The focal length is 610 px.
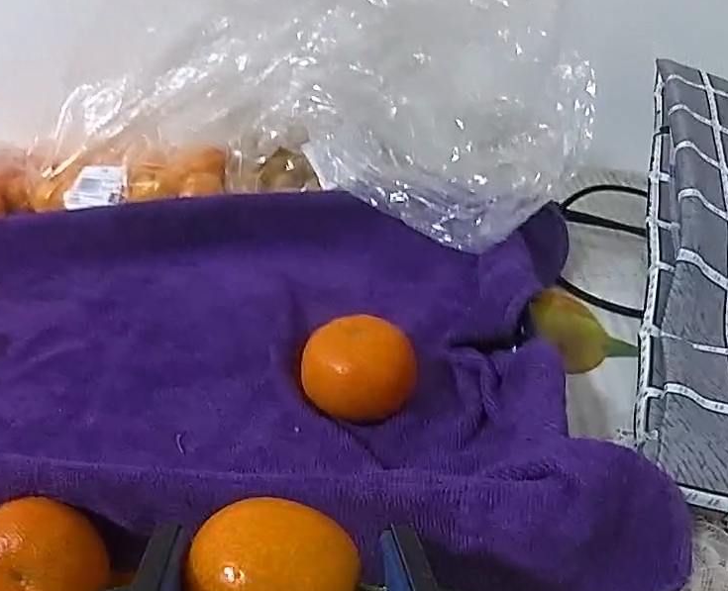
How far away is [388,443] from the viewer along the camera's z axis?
0.663 ft

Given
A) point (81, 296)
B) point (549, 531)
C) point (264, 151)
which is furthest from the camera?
point (264, 151)

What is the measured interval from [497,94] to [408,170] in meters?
0.064

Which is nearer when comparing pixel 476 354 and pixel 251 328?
pixel 476 354

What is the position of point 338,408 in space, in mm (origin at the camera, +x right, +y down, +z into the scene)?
(-9, 38, 205)

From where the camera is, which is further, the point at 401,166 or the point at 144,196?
the point at 144,196

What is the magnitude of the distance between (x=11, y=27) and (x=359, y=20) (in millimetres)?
326

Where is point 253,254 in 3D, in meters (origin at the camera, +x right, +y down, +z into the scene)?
(-0.060, -0.023, 0.328)

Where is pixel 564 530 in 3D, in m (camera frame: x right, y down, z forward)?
(0.051, 0.056, 0.137)

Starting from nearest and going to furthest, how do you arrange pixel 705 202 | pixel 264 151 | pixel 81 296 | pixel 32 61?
pixel 705 202
pixel 81 296
pixel 264 151
pixel 32 61

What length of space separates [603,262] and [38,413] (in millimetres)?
293

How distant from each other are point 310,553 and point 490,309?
0.147 metres

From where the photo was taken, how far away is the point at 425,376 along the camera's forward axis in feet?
0.758

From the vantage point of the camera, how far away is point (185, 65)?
0.432 meters

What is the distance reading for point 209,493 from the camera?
148 mm

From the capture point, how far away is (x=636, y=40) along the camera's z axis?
42.7 cm

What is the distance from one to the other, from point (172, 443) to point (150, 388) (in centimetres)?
3.7

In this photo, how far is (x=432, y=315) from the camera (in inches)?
10.69

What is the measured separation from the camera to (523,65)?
0.285m

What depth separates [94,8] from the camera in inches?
17.21

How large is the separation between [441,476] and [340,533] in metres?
0.045

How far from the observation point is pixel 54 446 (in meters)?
0.206

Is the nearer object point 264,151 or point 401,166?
point 401,166
